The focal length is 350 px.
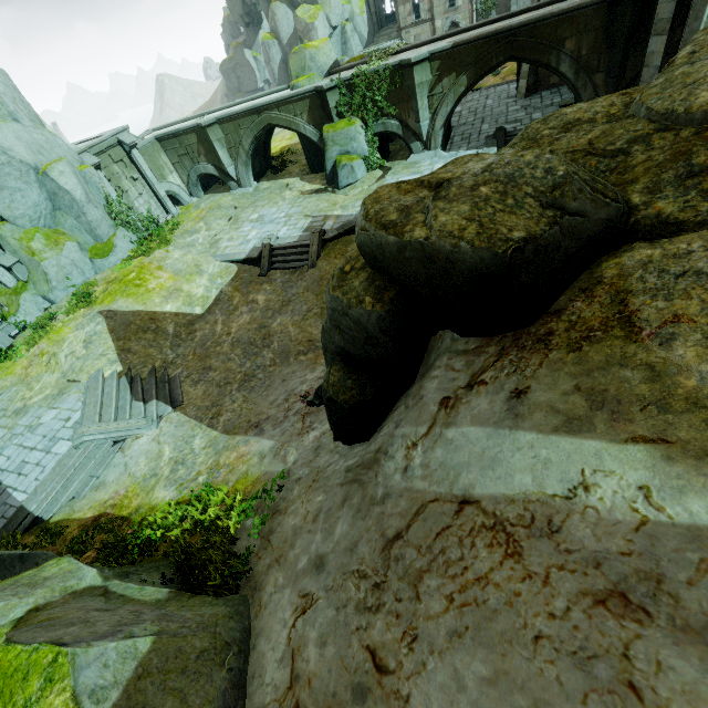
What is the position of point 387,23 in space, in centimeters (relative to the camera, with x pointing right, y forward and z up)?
(471, 4947, 4615)

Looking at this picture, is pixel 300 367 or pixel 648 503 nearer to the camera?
pixel 648 503

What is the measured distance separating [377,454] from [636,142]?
528cm

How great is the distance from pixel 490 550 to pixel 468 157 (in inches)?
192

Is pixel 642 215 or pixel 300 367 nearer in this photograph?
pixel 642 215

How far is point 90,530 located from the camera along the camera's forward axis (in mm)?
10305

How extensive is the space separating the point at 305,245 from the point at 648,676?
18.5m

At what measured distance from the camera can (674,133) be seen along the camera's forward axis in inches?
168

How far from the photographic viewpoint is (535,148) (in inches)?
170

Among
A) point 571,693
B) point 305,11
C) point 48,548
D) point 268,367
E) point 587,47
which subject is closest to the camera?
point 571,693

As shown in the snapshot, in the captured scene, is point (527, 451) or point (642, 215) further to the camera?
point (642, 215)

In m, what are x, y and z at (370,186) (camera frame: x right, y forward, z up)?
(0.96, 21.16, 10.02)

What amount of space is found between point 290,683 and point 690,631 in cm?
378

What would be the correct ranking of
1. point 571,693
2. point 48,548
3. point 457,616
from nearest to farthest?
point 571,693 → point 457,616 → point 48,548

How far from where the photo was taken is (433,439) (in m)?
4.19

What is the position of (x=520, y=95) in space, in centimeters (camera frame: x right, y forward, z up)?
(1138, 2420, 1766)

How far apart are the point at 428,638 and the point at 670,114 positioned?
6439 millimetres

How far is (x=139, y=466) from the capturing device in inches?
473

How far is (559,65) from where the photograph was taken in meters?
17.2

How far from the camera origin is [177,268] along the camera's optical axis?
19.9 metres

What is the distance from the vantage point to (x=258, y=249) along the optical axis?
1947 centimetres

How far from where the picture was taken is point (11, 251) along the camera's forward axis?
1873 centimetres

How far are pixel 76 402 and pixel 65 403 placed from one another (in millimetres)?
618
